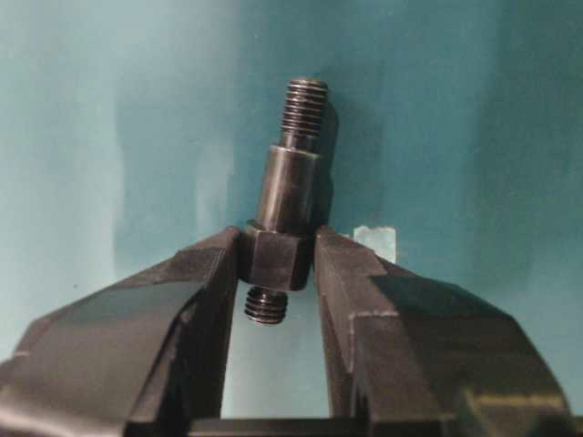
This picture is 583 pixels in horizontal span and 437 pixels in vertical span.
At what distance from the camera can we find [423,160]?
0.136m

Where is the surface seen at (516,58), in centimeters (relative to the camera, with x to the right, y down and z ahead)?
(5.0, -3.7, 12.9)

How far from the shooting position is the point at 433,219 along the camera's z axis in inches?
5.52

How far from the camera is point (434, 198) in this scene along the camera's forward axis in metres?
0.139

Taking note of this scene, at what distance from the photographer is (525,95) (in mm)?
131

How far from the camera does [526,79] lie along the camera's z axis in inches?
5.12

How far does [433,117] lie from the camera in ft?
0.436

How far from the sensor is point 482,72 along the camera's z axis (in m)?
0.130

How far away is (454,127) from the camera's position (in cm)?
13.4

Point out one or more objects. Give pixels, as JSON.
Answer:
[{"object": "shaft", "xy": [290, 177]}]
